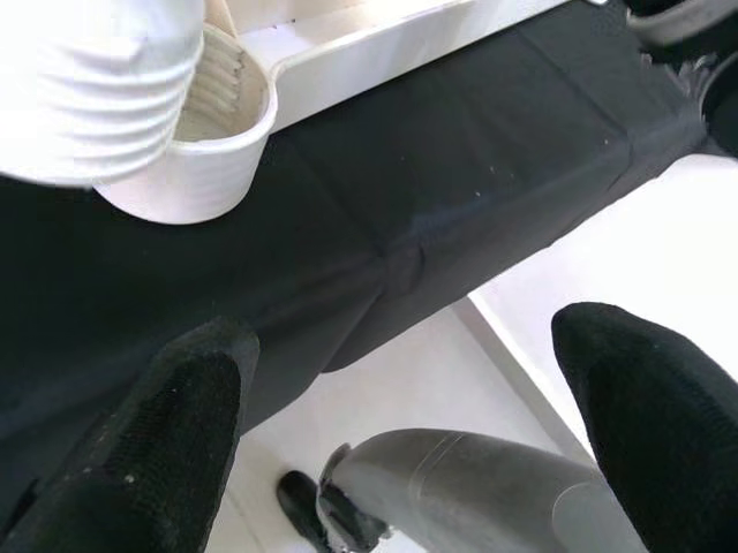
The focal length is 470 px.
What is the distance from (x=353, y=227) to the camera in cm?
30.7

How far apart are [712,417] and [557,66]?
0.462 meters

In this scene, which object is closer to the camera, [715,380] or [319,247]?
[715,380]

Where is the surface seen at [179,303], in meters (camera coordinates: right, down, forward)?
(-0.104, 0.014, 0.248)

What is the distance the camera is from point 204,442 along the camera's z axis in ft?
0.237

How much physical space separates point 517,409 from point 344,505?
0.590m

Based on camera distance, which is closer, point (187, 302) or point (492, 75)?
point (187, 302)

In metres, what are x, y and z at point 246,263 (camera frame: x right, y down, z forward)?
(-0.074, -0.008, 0.270)

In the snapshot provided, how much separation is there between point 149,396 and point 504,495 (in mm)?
282

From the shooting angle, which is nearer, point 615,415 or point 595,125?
point 615,415

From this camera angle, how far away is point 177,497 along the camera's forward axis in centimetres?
6.4

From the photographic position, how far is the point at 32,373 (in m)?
0.222

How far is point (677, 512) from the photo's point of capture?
2.65 inches

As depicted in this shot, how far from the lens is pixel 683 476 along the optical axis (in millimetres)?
66

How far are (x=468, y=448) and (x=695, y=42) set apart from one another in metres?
0.282

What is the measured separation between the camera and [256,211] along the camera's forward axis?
0.287 m

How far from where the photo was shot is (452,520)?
0.323m
